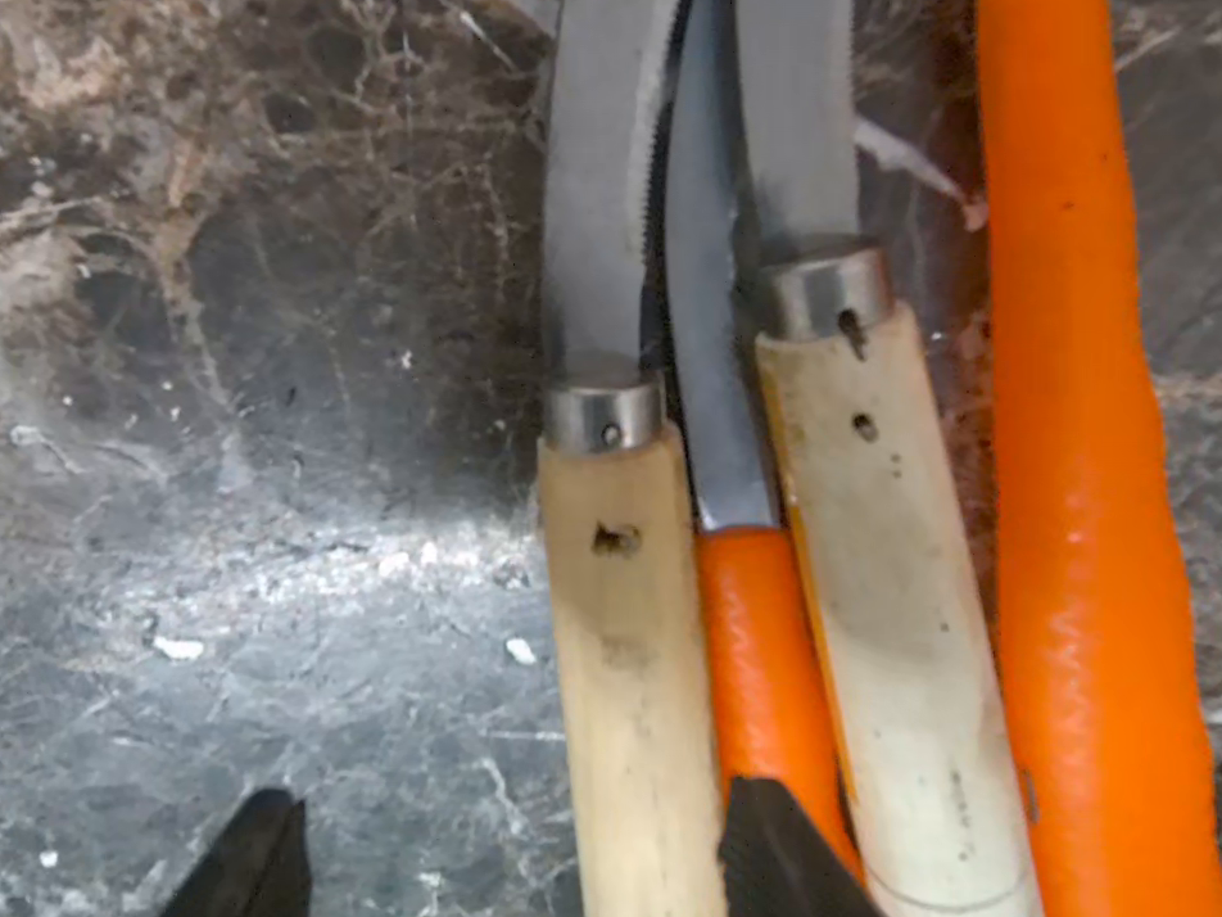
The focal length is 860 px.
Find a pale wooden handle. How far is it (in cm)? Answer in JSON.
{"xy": [611, 500], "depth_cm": 11.6}
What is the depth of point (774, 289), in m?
0.114
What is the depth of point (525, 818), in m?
0.149
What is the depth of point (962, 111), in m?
0.121
